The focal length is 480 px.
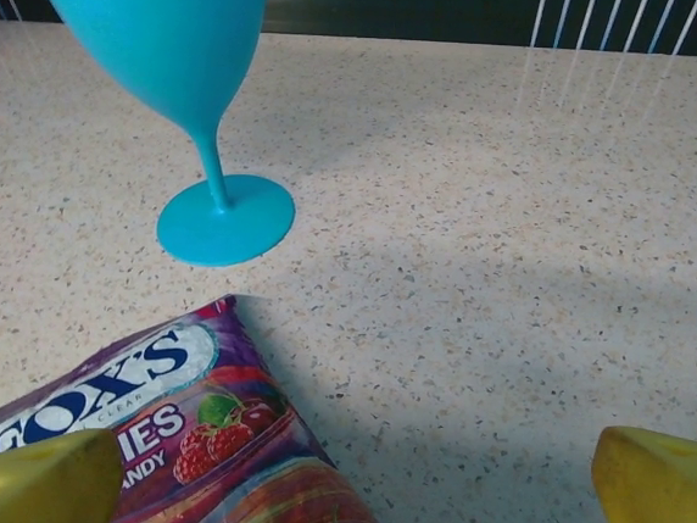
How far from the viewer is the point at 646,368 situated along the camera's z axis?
0.189 meters

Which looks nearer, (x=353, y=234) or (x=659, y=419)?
(x=659, y=419)

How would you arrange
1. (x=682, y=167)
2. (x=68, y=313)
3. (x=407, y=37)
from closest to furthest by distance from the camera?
(x=68, y=313)
(x=682, y=167)
(x=407, y=37)

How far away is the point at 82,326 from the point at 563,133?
300 mm

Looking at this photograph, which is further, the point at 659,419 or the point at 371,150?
the point at 371,150

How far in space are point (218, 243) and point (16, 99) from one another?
25.7cm

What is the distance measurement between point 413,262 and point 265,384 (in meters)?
0.102

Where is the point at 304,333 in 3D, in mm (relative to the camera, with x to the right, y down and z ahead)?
(-19, 31, 207)

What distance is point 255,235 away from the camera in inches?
9.80

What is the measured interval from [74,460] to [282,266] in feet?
0.527

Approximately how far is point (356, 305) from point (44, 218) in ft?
0.620

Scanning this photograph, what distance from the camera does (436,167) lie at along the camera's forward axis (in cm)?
28.9

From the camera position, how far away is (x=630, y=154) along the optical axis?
29.2 centimetres

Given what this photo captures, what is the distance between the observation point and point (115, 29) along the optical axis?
0.519 feet

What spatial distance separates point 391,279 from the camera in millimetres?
227

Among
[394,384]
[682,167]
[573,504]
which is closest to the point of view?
[573,504]

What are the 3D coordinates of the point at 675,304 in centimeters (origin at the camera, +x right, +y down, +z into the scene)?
(14.6, 1.9, 21.1)

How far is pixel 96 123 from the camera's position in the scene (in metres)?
0.342

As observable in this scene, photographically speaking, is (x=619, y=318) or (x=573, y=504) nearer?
(x=573, y=504)

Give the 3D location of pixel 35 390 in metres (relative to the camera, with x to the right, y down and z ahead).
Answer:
(-0.121, 0.050, 0.182)

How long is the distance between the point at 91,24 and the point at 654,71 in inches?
15.26

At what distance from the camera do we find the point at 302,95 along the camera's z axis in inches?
14.09

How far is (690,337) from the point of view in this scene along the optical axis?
7.80 inches
